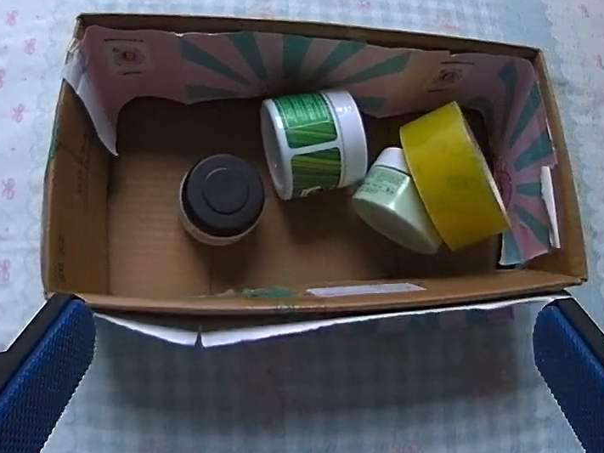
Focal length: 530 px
- If a scanner read the photo column by column starting from the left, which would it reach first: the pale green bottle @ (392, 203) or the black-lidded jar @ (222, 198)? Format: JSON
- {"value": "the black-lidded jar"}
- If a sheet slid horizontally across the camera's lens and covered the pale green bottle @ (392, 203) before the black-lidded jar @ (222, 198), which side did it come in from, left or right? Format: JSON
- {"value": "right"}
- To centre the open cardboard box @ (79, 217) in the frame, would a right or left pan of the camera help? Format: JSON
- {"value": "left"}
- Would the green-labelled white jar @ (313, 143) have to shift right in the image to move horizontally toward the yellow tape roll @ (454, 175)? Format: JSON
- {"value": "yes"}
